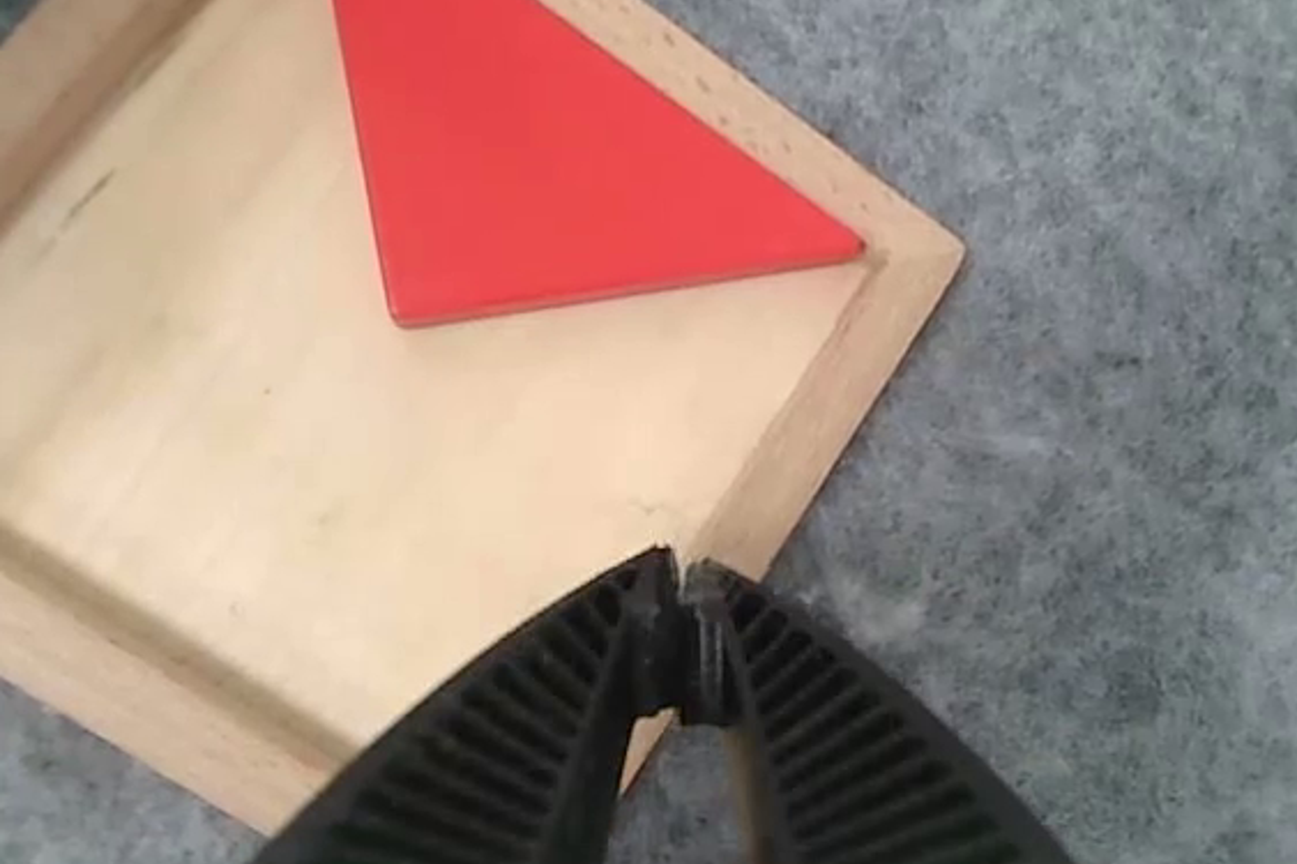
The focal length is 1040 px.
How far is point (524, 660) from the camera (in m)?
0.106
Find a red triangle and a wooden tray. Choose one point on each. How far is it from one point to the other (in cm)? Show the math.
Red triangle: at (535, 176), depth ≈ 14.8 cm
Wooden tray: at (279, 501), depth ≈ 14.3 cm
Difference across the image ≈ 5.7 cm
Depth difference = 14.8 - 14.3 = 0.5 cm
Distance = √(difference across the image² + depth difference²) = √(5.7² + 0.5²) = 5.7 cm
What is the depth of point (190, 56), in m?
0.145
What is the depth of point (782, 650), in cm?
11.1
